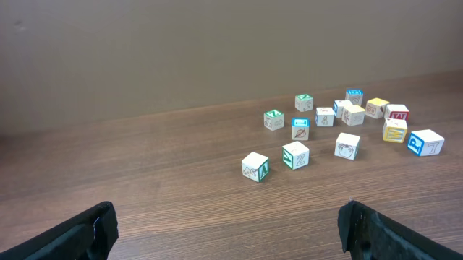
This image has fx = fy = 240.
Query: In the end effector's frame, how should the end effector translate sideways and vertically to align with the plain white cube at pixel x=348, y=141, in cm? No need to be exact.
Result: right 18, down 11
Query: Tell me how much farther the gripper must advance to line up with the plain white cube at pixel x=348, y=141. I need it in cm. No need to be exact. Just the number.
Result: 26
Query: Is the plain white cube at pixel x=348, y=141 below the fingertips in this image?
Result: no
